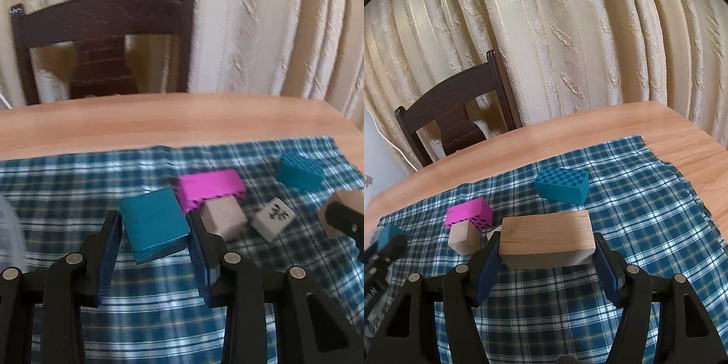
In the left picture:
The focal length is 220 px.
### Would the plain teal block at pixel column 156, row 226 go between two walls 4 centimeters apart? Yes or no?
yes

### whats closer to the camera the plaid cloth at pixel column 68, row 190 or the plain teal block at pixel column 156, row 226
the plain teal block

### The plain teal block at pixel column 156, row 226 from the plaid cloth at pixel column 68, row 190, distance (cm)? Round it.
approx. 15 centimeters

